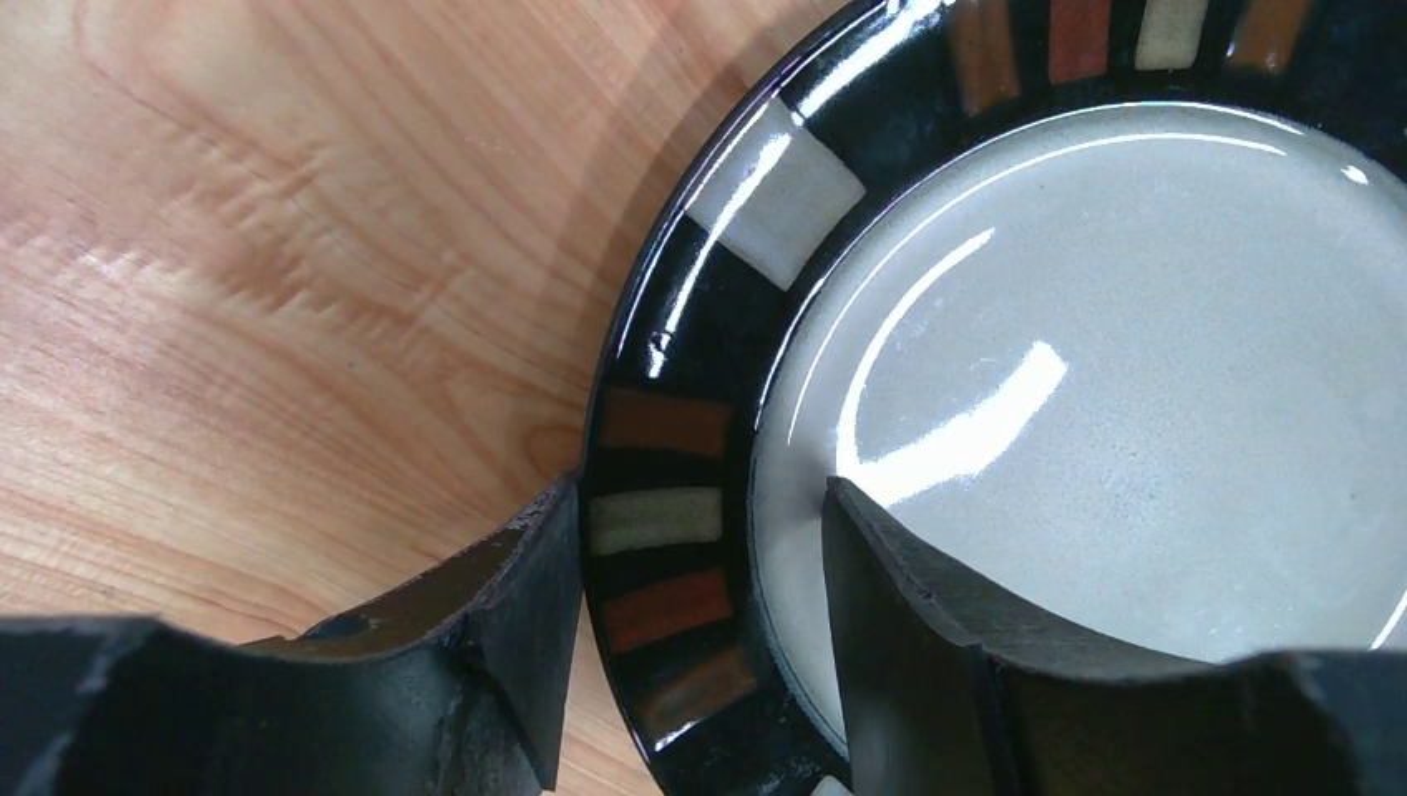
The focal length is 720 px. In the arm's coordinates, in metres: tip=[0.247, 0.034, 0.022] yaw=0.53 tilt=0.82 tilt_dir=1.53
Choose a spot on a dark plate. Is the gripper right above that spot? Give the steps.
Dark plate: at (916, 75)
Where the gripper would land: (710, 488)
Error right in the image ≈ 0.029 m
Error up in the image ≈ 0.081 m
Image right, in the arm's axes = (cos(yaw), sin(yaw)) = (cos(0.53), sin(0.53)) = (0.863, 0.506)
Image up, in the arm's axes = (-sin(yaw), cos(yaw)) = (-0.506, 0.863)
Move = error right * image right + error up * image up = 0.029 * (0.863, 0.506) + 0.081 * (-0.506, 0.863) = (-0.016, 0.085) m
Goal = tip + move = (0.247, 0.034) + (-0.016, 0.085) = (0.231, 0.119) m
Length of the move = sqrt((-0.016)^2 + 0.085^2) = 0.086 m
Lined up (within 0.02 m)? 0.086 >= 0.02, so no
